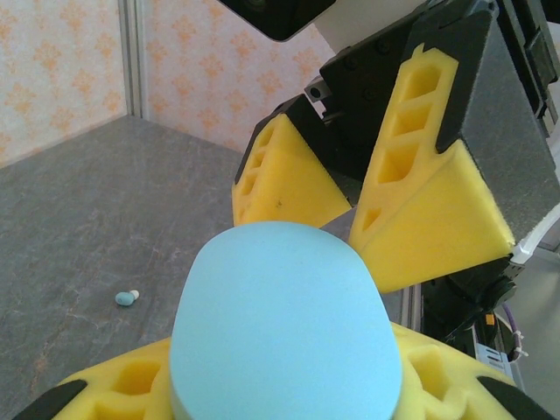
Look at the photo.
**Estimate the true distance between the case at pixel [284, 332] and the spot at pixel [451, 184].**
1.9in

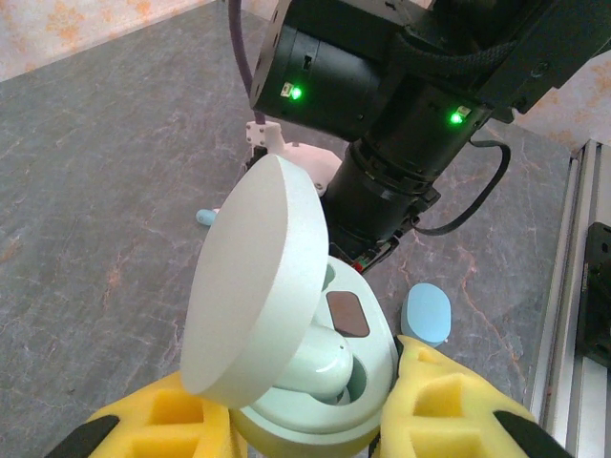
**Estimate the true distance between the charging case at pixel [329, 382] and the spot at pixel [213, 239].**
1.7in

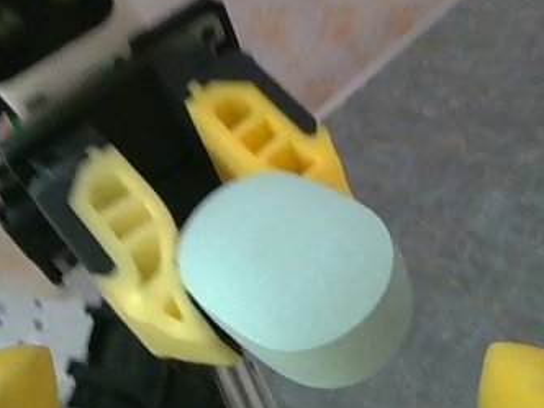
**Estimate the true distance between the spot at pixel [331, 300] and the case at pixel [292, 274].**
0.4in

